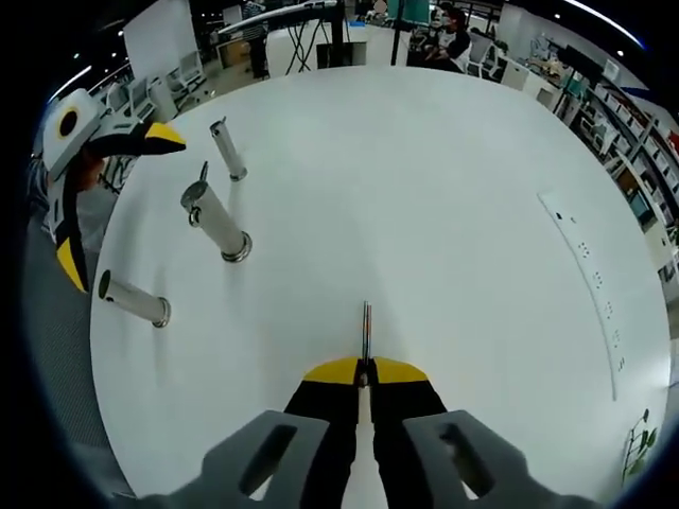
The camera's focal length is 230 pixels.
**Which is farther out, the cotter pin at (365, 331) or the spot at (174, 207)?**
The spot at (174, 207)

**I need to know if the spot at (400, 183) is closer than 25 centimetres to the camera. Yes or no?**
Yes

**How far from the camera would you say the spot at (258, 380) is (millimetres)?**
~118 millimetres

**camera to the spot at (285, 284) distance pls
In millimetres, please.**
~148 millimetres

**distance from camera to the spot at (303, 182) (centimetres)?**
~19.0 centimetres

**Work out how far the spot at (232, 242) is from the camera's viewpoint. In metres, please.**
~0.138 metres

